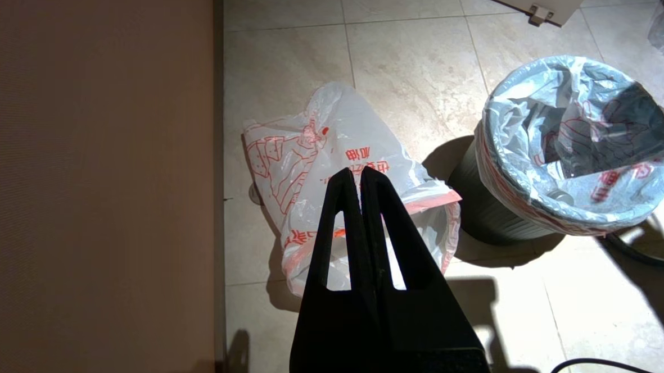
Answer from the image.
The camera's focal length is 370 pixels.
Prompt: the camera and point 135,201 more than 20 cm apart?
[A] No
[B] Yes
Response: B

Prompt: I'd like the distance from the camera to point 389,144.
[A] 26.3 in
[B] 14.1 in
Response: A

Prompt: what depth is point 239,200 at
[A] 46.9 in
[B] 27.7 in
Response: B

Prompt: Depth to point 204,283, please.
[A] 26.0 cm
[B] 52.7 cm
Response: B

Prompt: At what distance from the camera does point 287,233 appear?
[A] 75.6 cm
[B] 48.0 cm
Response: B

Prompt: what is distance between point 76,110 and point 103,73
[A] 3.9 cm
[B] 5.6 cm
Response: B

